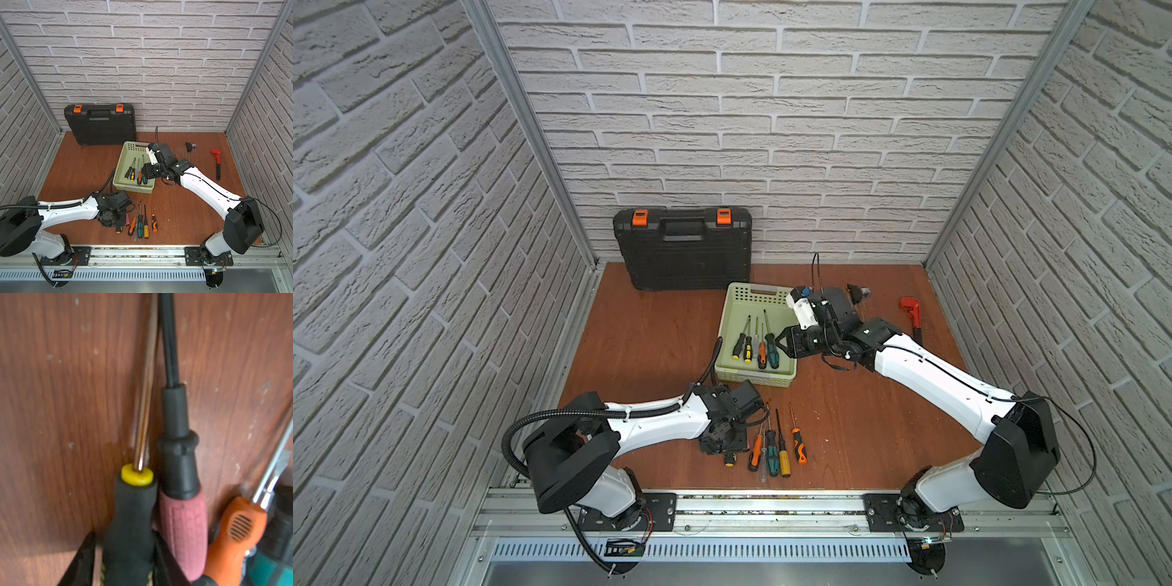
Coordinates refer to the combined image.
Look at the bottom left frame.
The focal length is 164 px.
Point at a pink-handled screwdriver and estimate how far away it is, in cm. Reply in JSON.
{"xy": [184, 521], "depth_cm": 7.2}
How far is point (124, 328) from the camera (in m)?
0.060
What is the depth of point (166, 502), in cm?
7.3
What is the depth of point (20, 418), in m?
0.067
